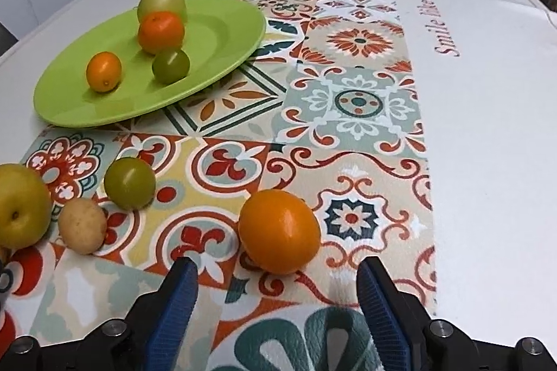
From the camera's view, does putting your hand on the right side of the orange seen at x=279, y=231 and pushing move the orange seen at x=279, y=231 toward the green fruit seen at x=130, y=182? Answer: Yes
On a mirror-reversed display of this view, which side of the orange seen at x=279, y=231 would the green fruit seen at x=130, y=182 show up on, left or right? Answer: Right
